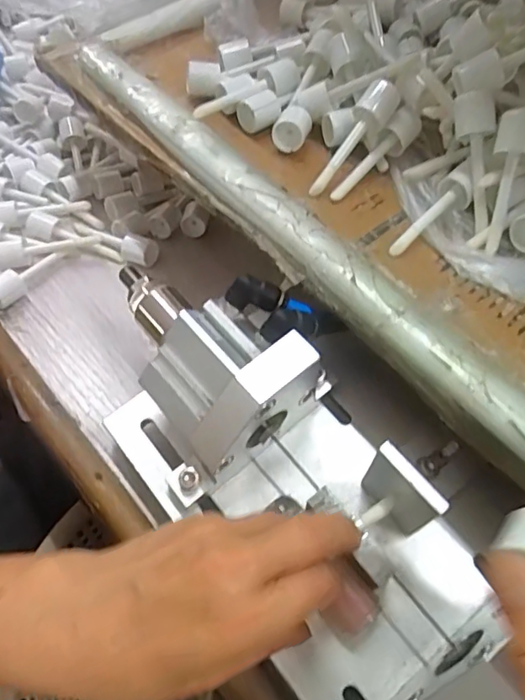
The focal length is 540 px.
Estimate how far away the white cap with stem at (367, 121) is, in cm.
32.1
